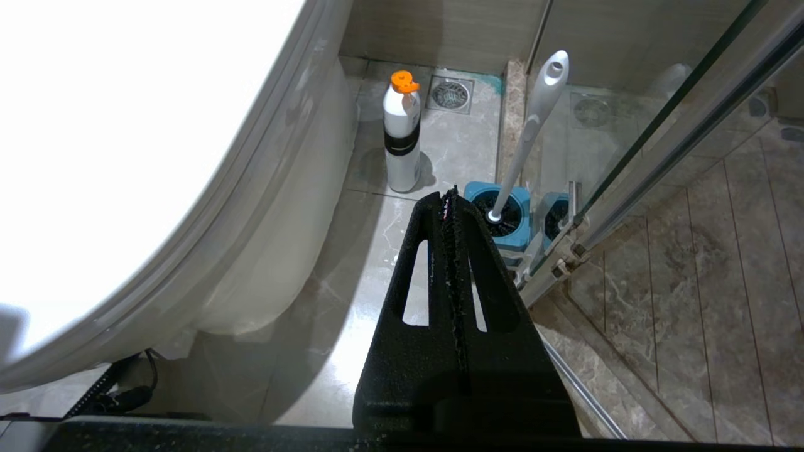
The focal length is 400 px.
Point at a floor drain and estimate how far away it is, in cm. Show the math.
Pixel: (450, 91)
Endpoints: (430, 91), (470, 97)
Apparent span = sqrt((470 - 430)**2 + (97 - 91)**2) = 40 px
True span ~ 9.0 cm
Depth = focal length * true span / apparent span = 400 * 9.0 / 40 = 90.0 cm
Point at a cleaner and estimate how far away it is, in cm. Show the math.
Pixel: (400, 101)
Endpoints: (384, 131), (419, 131)
Apparent span = 419 - 384 = 35 px
True span ~ 5.5 cm
Depth = focal length * true span / apparent span = 400 * 5.5 / 35 = 62.9 cm
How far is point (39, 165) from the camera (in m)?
0.311
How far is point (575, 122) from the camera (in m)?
0.428
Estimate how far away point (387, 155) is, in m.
0.701
